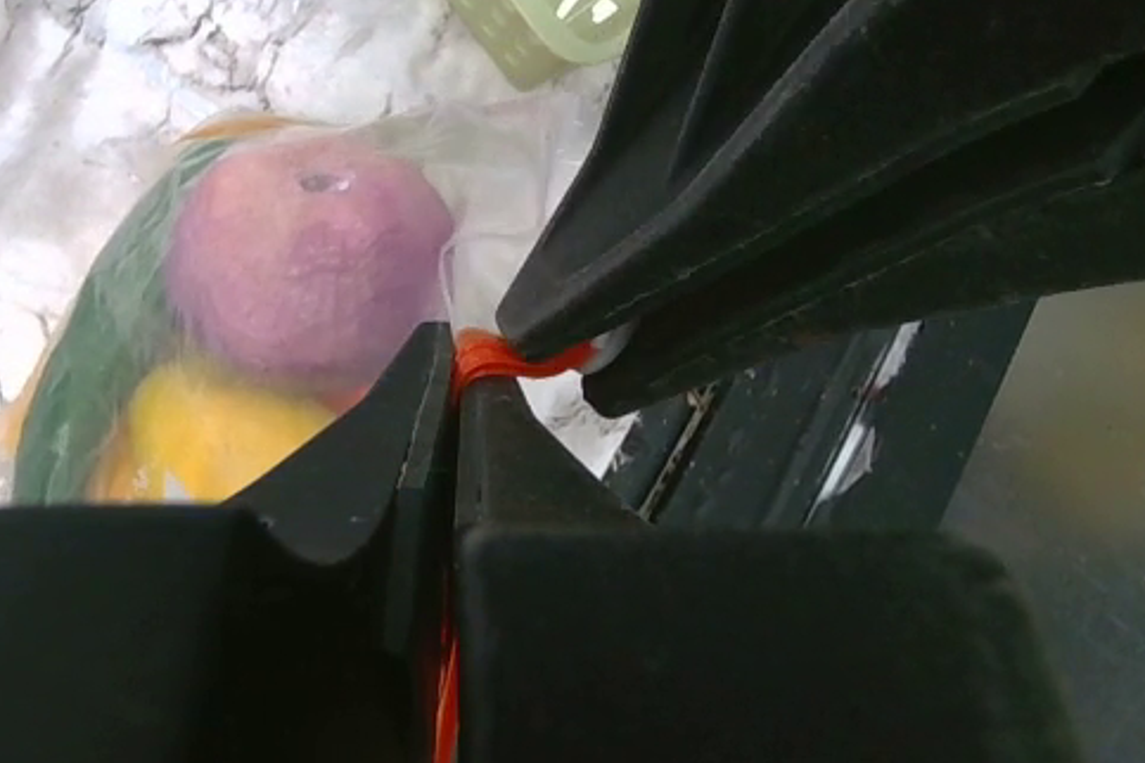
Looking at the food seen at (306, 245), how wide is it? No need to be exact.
63mm
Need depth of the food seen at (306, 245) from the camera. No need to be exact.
207mm
